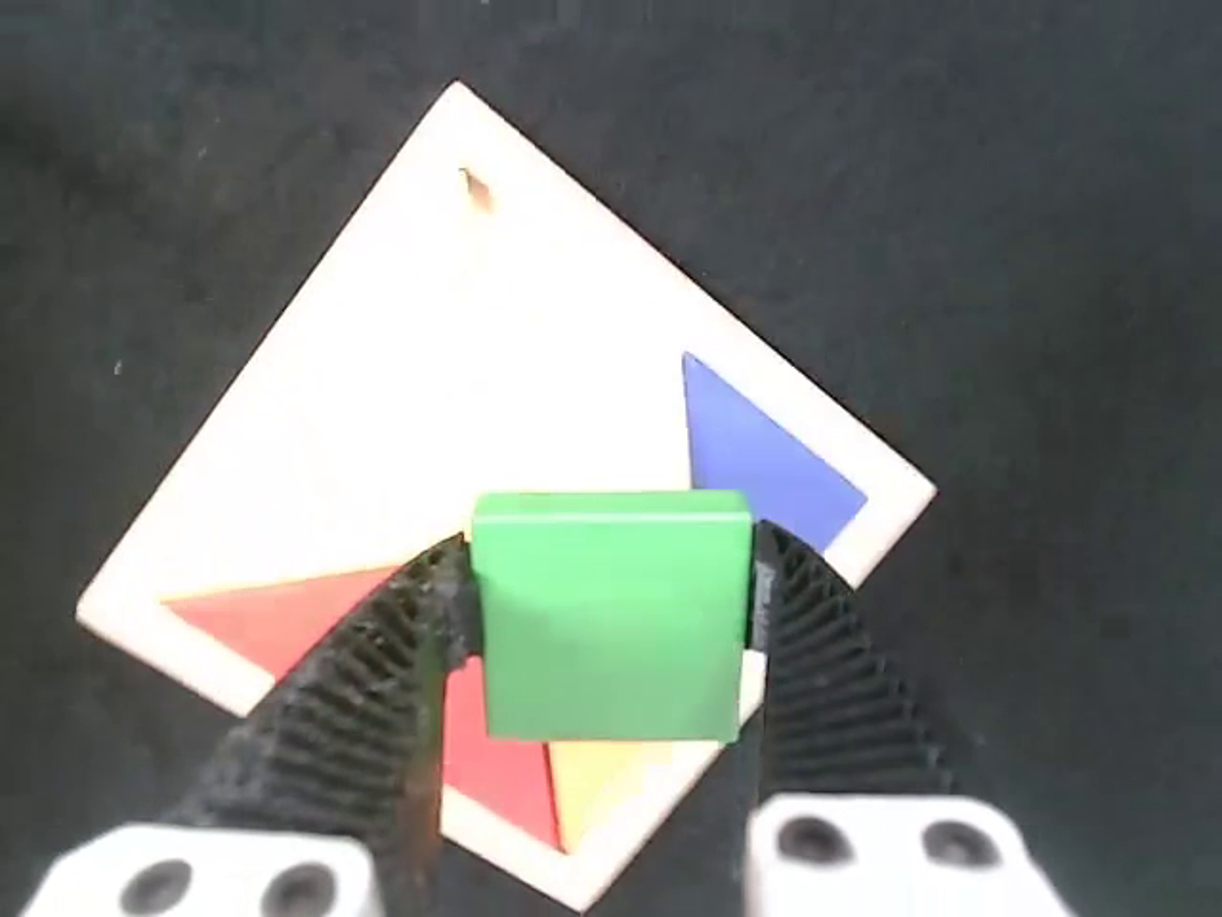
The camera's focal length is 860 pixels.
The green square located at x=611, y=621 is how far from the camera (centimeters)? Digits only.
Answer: 12.8
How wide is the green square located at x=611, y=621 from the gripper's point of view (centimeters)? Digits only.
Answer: 4.0
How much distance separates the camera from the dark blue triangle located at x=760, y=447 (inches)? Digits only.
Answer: 6.9
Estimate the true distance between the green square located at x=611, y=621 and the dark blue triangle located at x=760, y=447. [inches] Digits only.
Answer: 2.4
